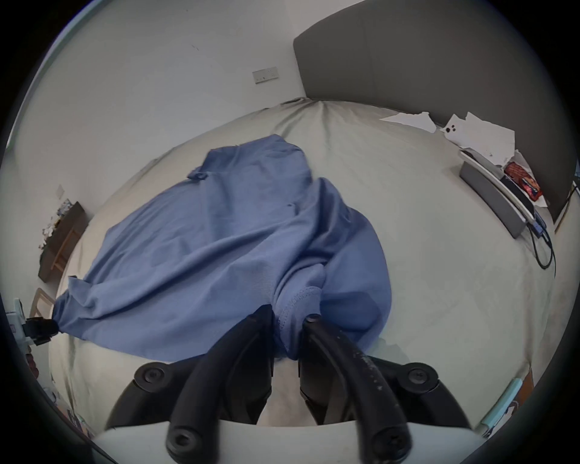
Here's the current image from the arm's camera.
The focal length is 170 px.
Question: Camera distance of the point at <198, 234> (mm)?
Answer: It's roughly 217mm from the lens.

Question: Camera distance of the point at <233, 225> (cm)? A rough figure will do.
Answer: The point at <233, 225> sits about 21cm away.

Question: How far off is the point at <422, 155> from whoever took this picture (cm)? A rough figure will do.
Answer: Roughly 23cm from the viewpoint.

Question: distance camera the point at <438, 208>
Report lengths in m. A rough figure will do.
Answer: 0.15m, roughly.

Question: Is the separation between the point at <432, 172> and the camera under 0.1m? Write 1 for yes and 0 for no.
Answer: 0

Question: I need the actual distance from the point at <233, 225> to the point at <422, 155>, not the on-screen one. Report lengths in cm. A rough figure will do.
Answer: It's about 33cm.

